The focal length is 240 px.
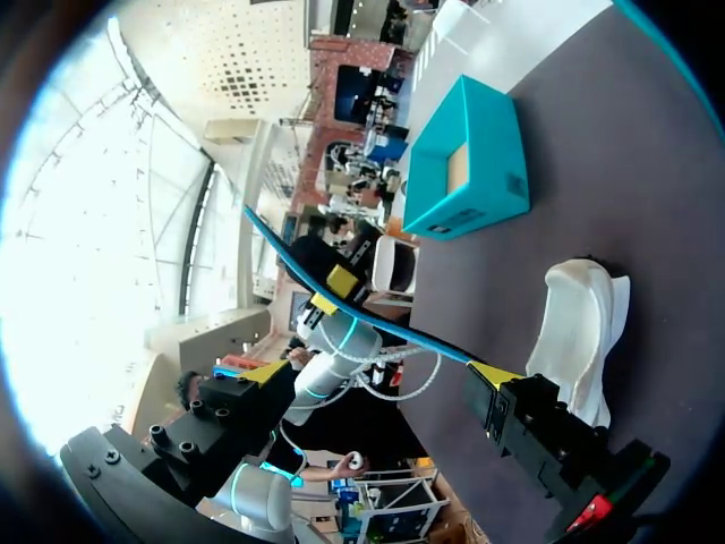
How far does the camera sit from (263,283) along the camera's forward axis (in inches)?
278.73

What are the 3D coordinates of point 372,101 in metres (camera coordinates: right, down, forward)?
(-0.193, -4.614, 4.970)

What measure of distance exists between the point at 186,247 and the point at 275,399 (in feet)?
27.002

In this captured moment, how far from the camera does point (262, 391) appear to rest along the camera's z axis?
7.5cm

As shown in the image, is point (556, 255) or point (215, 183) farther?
point (215, 183)

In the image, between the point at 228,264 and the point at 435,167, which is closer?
the point at 435,167

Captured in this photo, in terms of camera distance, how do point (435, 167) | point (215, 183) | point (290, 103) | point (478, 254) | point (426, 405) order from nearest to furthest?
point (478, 254), point (426, 405), point (435, 167), point (290, 103), point (215, 183)

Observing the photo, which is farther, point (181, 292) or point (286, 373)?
point (181, 292)

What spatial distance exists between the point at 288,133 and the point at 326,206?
2827 mm

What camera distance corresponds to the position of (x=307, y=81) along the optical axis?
14.544ft

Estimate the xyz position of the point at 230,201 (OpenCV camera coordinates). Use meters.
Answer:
(-4.664, -2.424, 6.136)

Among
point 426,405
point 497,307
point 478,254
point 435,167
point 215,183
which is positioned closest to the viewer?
point 497,307

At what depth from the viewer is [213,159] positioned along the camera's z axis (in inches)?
225.94

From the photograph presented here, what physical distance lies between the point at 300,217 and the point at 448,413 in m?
6.757

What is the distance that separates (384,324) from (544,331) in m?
0.182

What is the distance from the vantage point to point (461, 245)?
2.002 ft

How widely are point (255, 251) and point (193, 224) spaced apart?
2396 millimetres

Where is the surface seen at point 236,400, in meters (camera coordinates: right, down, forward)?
(-0.047, 0.040, 0.061)

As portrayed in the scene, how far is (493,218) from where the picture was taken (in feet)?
1.433

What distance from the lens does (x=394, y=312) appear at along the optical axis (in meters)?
2.515

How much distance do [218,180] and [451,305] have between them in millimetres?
8262

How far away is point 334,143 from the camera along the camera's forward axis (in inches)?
214.24

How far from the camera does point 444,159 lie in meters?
0.710
